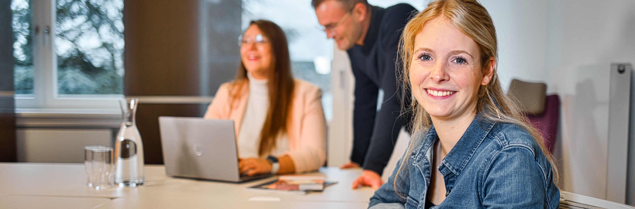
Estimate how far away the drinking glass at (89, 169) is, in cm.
133.7
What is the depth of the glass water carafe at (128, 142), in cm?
136.3
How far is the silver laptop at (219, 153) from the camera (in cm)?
143.6
